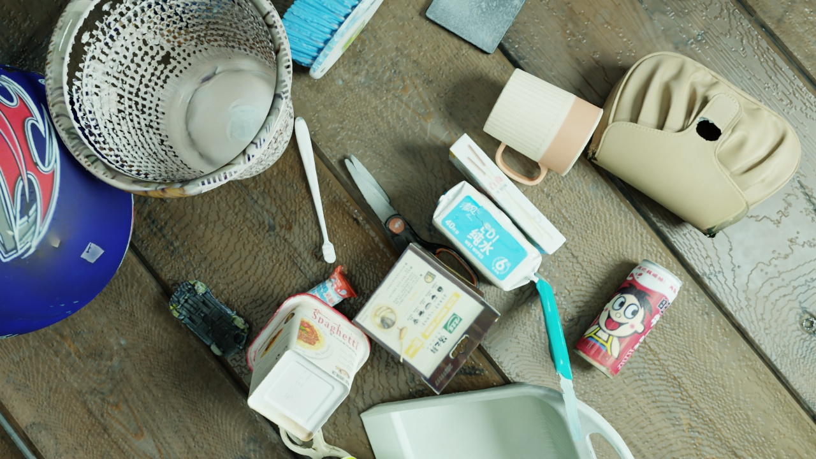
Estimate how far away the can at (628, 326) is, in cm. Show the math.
Endpoints: (665, 268), (592, 364)
True size ≈ 13.6 cm
Apparent size = √((665 - 592)² + (364 - 268)²) = 121 px
Focal length ≈ 580 px
Distance = focal length × true size / apparent size = 580 × 13.6 / 121 = 65.2 cm
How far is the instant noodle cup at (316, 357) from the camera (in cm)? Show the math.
Endpoints: (339, 311), (267, 418)
True size ≈ 13.7 cm
Apparent size = √((339 - 267)² + (418 - 311)²) = 129 px
Distance = focal length × true size / apparent size = 580 × 13.7 / 129 = 61.6 cm
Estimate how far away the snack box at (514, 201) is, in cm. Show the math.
Endpoints: (454, 143), (556, 250)
True size ≈ 16.6 cm
Apparent size = √((556 - 454)² + (250 - 143)²) = 148 px
Distance = focal length × true size / apparent size = 580 × 16.6 / 148 = 65.1 cm
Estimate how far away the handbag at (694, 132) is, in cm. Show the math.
Endpoints: (612, 89), (774, 193)
True size ≈ 21.1 cm
Apparent size = √((774 - 612)² + (193 - 89)²) = 193 px
Distance = focal length × true size / apparent size = 580 × 21.1 / 193 = 63.4 cm
